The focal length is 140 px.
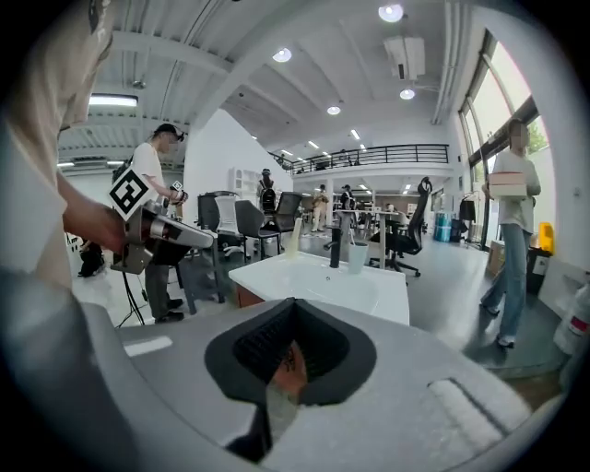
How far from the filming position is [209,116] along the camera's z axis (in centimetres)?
167.6

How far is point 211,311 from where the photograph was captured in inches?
46.51

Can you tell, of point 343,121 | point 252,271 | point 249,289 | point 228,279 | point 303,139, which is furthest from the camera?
point 303,139

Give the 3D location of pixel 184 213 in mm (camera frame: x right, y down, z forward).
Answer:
(-2036, -336, 2162)

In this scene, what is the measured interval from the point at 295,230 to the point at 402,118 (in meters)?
6.927

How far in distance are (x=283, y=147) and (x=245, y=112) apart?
263.4 centimetres

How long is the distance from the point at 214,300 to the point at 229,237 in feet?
3.444

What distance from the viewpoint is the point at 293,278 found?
0.495 meters

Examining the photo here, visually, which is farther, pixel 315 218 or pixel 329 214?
pixel 329 214

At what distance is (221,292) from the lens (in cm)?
130.4

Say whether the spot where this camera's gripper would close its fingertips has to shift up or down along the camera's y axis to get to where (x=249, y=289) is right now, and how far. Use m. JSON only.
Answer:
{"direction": "down", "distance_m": 0.136}

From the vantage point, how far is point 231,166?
3327 mm

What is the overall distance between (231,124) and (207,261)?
374.3 centimetres

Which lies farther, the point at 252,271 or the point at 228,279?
the point at 228,279

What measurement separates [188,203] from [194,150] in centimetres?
104.2

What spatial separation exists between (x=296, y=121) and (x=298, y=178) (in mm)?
3044

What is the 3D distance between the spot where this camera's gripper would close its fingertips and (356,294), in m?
0.368

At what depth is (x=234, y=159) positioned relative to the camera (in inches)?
132.17

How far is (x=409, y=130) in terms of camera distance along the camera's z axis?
385.7 centimetres

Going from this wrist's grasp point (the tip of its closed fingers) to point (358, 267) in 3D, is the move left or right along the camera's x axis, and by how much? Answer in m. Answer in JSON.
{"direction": "right", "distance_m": 0.258}

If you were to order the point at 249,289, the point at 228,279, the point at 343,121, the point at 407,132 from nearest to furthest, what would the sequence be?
the point at 249,289 < the point at 228,279 < the point at 407,132 < the point at 343,121

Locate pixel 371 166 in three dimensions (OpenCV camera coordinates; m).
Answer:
(3.023, -2.585, 4.823)

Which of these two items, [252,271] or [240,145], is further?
[240,145]

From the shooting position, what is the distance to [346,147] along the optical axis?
557.1 cm

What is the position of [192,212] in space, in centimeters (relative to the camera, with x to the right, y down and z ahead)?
(-195.7, -36.3, 227.8)

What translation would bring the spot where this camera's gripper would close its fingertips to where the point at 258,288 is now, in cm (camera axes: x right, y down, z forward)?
(-11.0, 12.6, 31.0)

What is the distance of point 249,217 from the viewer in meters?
1.440
